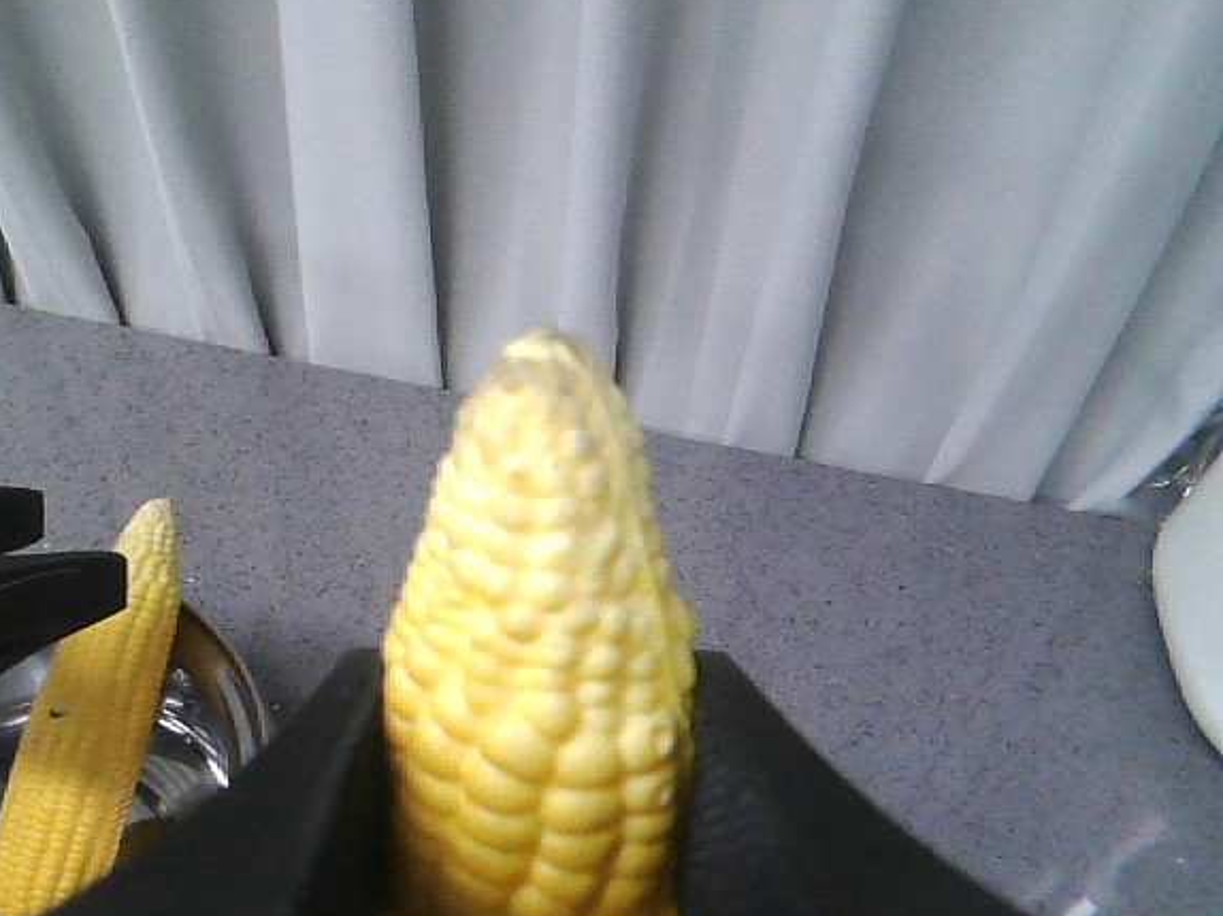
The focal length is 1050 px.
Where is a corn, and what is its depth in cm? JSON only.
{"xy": [84, 742], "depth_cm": 42.3}
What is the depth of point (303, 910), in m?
0.077
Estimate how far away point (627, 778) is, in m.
0.101
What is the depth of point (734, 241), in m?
0.607
